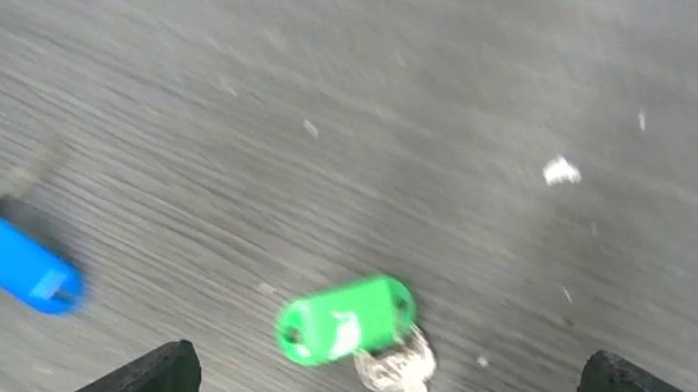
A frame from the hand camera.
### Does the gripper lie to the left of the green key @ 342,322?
No

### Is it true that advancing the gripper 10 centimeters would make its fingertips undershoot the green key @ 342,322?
No

